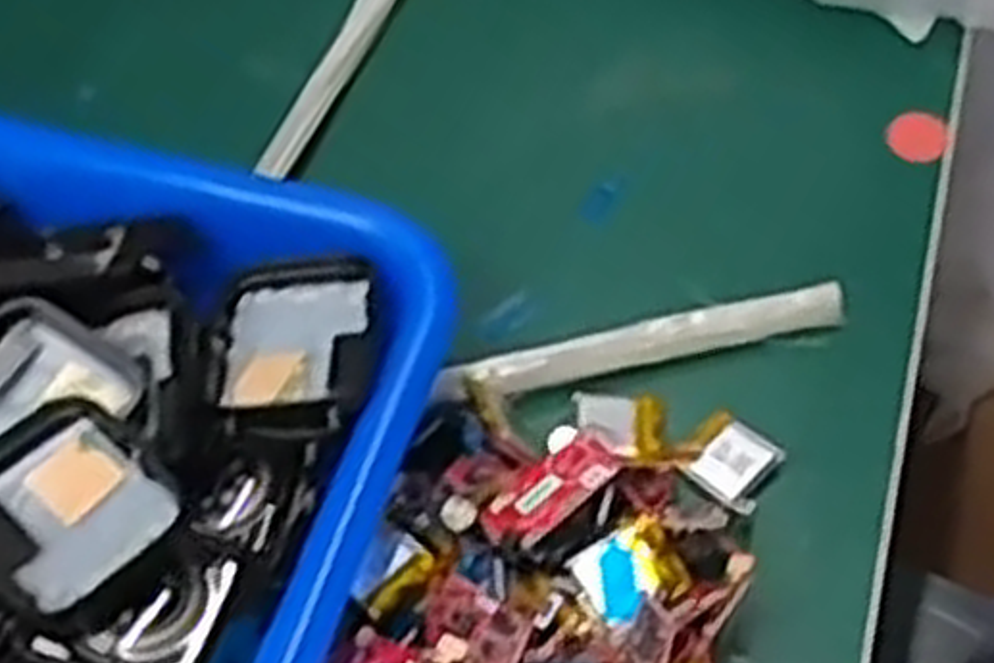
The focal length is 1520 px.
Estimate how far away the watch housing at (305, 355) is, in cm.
32.9
